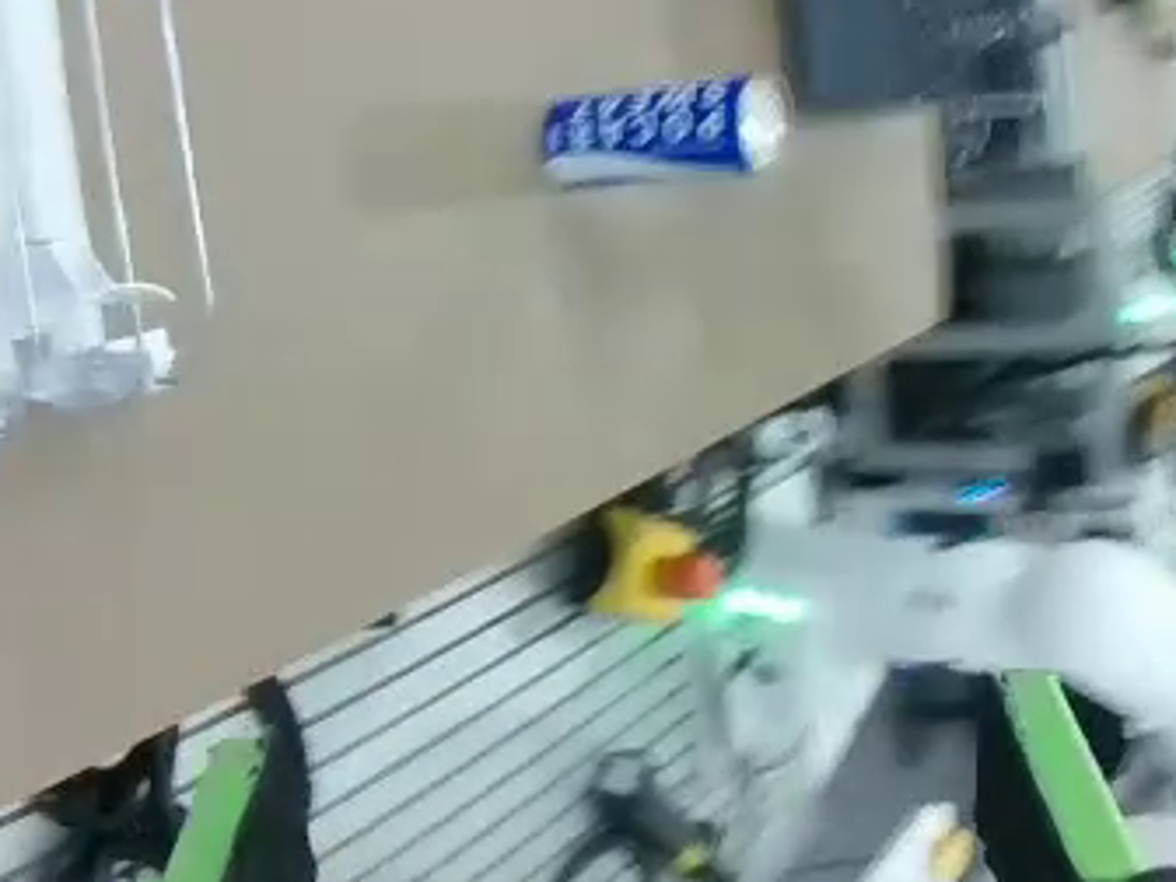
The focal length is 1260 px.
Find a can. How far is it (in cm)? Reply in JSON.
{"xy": [691, 127], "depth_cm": 65.0}
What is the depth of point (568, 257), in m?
0.727
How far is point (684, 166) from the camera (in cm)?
66.1
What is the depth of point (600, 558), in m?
1.003
